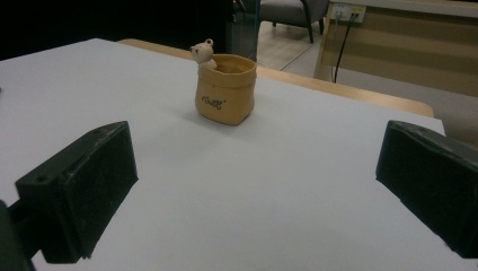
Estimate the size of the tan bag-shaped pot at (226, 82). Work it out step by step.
Actual size ~ 10.2 cm
Opposite edges: (222, 122), (230, 54)
Size in the image = sqrt((230 - 222)**2 + (122 - 54)**2) = 68 px
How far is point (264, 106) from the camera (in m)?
0.39
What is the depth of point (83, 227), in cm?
6.2
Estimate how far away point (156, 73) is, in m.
0.49
